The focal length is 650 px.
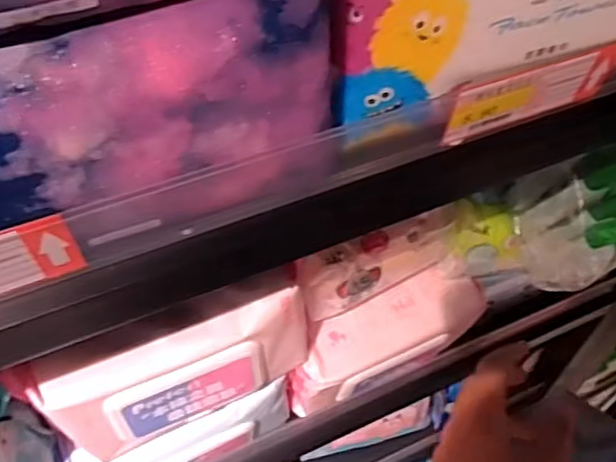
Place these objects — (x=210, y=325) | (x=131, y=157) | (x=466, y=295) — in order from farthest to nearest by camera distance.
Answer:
1. (x=466, y=295)
2. (x=210, y=325)
3. (x=131, y=157)

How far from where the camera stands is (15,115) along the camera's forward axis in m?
0.202

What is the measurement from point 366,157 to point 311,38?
86mm

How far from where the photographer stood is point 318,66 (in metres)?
0.241

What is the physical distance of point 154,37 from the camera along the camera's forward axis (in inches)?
8.07

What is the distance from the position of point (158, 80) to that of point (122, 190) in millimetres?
49

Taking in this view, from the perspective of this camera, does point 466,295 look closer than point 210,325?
No

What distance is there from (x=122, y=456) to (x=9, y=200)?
0.864 feet

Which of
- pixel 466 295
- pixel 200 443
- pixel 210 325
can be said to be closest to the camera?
pixel 210 325

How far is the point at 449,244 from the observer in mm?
469

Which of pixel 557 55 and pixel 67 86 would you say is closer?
pixel 67 86

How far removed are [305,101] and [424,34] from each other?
0.187 ft

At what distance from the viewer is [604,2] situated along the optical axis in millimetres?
280

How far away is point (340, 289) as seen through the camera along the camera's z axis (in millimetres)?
445

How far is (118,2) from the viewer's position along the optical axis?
19.3 centimetres

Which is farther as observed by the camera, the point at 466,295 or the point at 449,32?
the point at 466,295

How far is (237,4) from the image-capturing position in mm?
212

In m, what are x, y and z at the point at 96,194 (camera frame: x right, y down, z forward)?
(-0.076, -0.013, 0.236)

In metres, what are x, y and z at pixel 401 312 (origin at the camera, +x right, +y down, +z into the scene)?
(0.072, 0.063, 0.496)

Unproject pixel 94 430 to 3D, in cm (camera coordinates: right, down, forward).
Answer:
(-12.6, 11.8, 38.9)

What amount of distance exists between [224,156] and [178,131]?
0.084 ft

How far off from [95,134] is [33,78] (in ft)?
0.082

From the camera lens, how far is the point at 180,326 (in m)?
0.388
